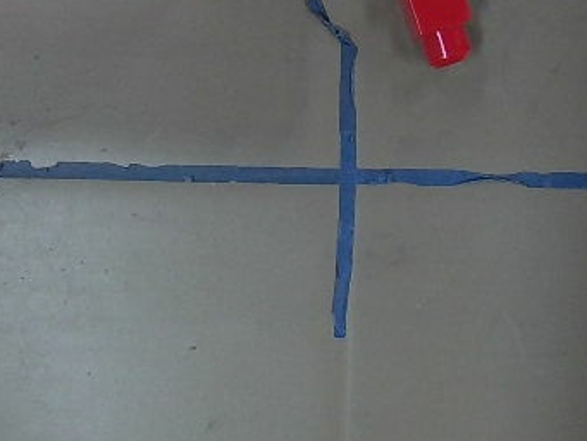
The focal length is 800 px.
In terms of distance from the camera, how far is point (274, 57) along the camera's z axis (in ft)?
1.593

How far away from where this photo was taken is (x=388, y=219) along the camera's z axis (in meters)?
0.497

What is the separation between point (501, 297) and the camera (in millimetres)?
502

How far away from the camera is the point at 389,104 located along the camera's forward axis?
0.488m

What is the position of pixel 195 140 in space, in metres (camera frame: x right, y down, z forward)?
(-0.059, -0.048, 0.492)

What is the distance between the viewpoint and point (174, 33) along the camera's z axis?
0.485m

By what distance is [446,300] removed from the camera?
19.78 inches

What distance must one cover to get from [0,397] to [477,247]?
0.316 m

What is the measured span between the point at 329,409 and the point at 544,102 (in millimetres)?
235

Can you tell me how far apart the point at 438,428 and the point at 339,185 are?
0.171 meters

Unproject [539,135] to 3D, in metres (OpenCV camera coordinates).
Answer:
(0.152, -0.053, 0.489)

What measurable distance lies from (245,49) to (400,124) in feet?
0.340

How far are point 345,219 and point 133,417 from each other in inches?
7.31

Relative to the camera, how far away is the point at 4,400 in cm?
51.4

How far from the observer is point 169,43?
48.5 cm

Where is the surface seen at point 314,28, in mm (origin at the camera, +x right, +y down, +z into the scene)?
(13, -114, 483)

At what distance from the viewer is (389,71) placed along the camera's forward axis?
0.486 m

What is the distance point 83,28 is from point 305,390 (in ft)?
0.849
